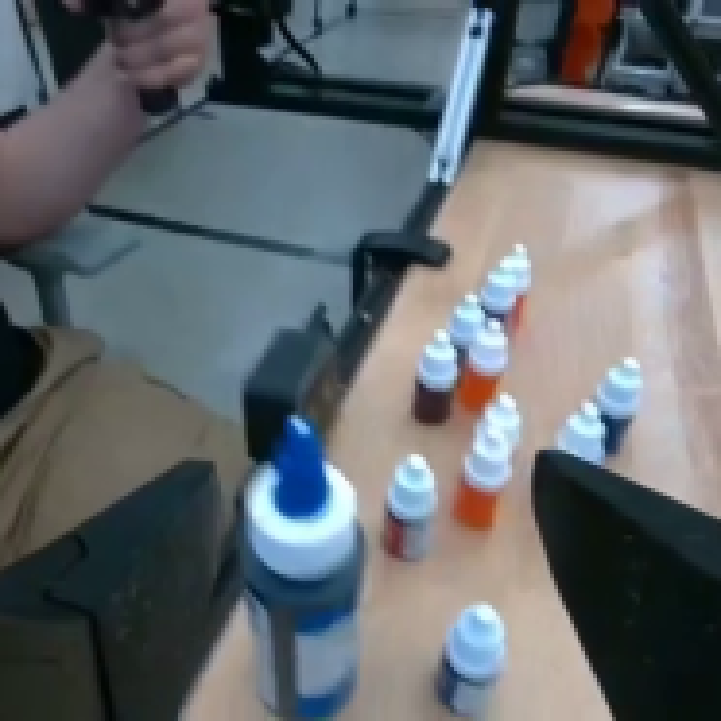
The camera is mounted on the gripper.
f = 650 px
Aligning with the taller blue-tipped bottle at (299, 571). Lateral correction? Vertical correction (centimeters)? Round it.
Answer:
2 cm to the left / 5 cm down
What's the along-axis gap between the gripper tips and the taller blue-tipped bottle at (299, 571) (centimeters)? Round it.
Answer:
4 cm
